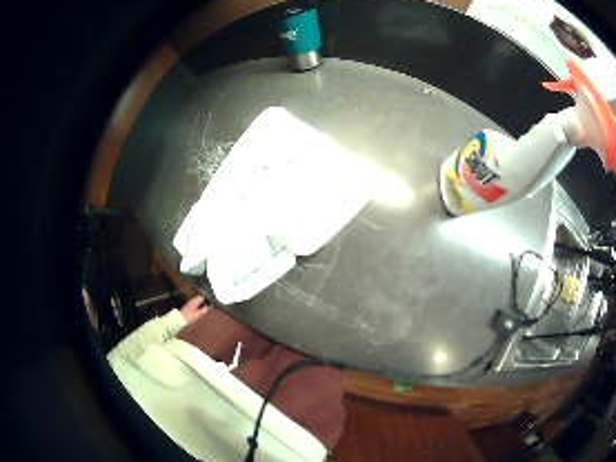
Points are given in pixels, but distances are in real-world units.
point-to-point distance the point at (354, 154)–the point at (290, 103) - 7.7 inches
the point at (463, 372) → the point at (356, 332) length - 10.0 inches
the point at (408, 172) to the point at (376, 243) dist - 5.1 inches
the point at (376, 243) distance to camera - 10.3 inches
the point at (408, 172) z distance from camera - 10.1 inches
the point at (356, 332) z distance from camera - 10.3 inches
